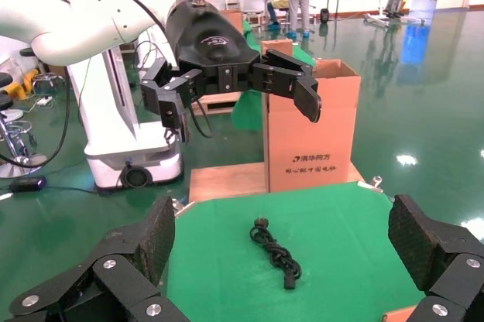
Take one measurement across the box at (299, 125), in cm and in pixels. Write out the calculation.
Physical size ≈ 41.3 cm
Edges: (265, 127), (354, 123)
Size in the image = sqrt((354 - 265)^2 + (127 - 123)^2) = 89 px
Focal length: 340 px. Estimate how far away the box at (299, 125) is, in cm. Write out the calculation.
Distance = focal length * physical size / size in the image = 340 * 41.3 / 89 = 157.8 cm
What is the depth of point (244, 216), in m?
0.93
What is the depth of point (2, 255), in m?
1.99
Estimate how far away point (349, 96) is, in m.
1.47
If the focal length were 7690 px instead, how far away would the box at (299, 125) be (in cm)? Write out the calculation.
Distance = focal length * physical size / size in the image = 7690 * 41.3 / 89 = 3568.5 cm
